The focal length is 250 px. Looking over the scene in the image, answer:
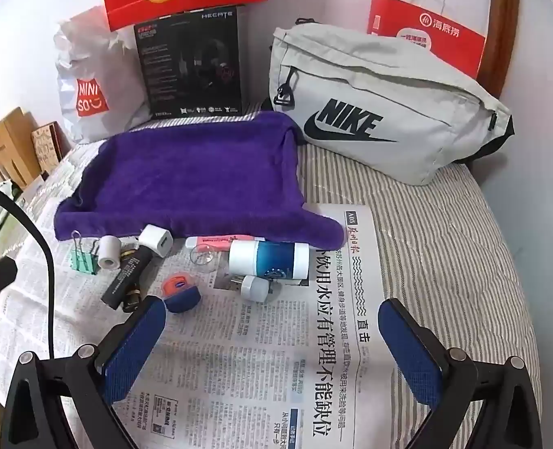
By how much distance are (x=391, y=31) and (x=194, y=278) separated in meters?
0.487

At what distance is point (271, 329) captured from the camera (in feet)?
0.703

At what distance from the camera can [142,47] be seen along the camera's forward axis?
13.57 inches

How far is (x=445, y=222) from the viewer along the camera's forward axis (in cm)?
30.3

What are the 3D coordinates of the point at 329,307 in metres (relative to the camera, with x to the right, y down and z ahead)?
(0.052, 0.080, 0.229)

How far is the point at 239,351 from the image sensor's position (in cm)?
19.5

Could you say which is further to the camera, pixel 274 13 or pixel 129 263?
pixel 274 13

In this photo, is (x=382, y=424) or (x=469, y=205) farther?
(x=469, y=205)

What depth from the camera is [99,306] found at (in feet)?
0.714

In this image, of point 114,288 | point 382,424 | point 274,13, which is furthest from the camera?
point 274,13

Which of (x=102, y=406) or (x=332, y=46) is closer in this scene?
(x=102, y=406)

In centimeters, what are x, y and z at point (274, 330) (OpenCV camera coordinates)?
(-0.2, 9.7, 21.4)

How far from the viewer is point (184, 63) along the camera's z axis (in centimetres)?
38.3

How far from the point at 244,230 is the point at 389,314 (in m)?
0.195

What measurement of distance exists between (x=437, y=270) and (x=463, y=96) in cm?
23.3

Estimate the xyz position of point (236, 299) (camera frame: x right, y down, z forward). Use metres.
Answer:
(-0.040, 0.074, 0.237)

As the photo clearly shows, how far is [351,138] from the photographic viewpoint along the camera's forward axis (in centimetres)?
34.4

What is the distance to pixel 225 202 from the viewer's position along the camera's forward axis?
0.314 m

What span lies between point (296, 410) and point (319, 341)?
67 millimetres

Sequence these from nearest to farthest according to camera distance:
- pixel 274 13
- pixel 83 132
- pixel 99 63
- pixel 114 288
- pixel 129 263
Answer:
pixel 114 288, pixel 129 263, pixel 99 63, pixel 274 13, pixel 83 132

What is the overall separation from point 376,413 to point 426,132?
33.4 cm

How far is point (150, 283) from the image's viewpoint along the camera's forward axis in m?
0.243

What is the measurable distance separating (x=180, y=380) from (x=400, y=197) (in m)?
0.354
